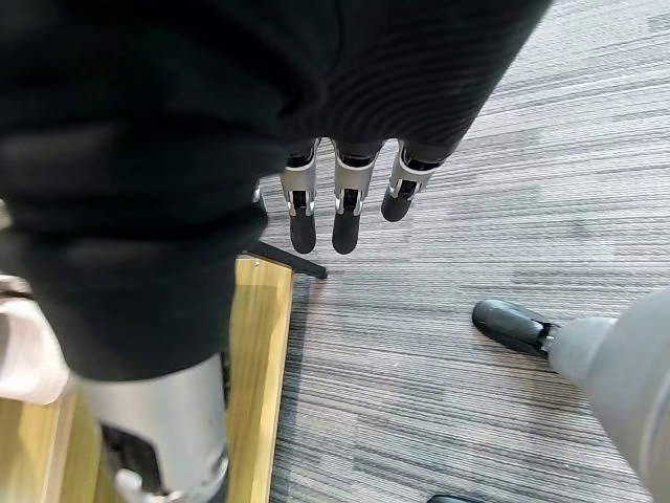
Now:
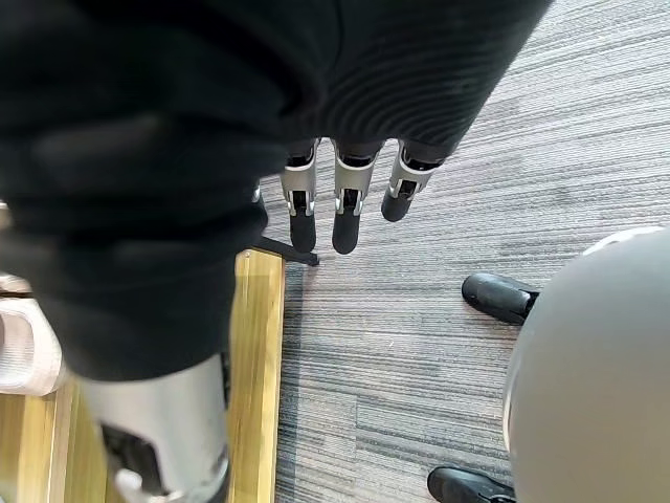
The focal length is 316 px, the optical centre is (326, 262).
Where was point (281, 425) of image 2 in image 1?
[277, 440]
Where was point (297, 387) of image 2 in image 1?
[297, 401]
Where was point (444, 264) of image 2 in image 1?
[455, 287]
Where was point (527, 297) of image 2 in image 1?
[539, 327]
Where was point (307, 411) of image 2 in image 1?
[305, 427]
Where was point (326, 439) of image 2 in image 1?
[322, 457]
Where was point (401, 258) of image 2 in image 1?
[411, 278]
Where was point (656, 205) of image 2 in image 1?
out of view
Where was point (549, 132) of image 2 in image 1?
[568, 165]
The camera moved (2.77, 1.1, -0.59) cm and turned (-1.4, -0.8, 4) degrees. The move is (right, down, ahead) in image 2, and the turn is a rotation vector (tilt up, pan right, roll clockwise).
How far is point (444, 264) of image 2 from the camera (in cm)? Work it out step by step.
Match in image 1: (455, 287)
Lens distortion: small
With the camera's turn undone = (455, 287) rotated by (1.4, 0.8, -4) degrees = (461, 270)
Shift in x = 461 - 444 = 17 px
Pixels from centre = 461 - 326 = 135 px
Depth = (focal length * move right - pixels from centre * move ahead) / shift = (316 * 2.77 - 135 * (-0.59)) / 17 = (875.32 - (-79.65)) / 17 = 954.97 / 17 = 56.2 cm
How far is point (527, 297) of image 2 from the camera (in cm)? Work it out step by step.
Match in image 1: (539, 327)
Lens distortion: small
With the camera's turn undone = (539, 327) rotated by (1.4, 0.8, -4) degrees = (548, 304)
Shift in x = 548 - 527 = 21 px
Pixels from centre = 548 - 326 = 222 px
Depth = (focal length * move right - pixels from centre * move ahead) / shift = (316 * 2.77 - 222 * (-0.59)) / 21 = (875.32 - (-130.98)) / 21 = 1006.3 / 21 = 47.9 cm
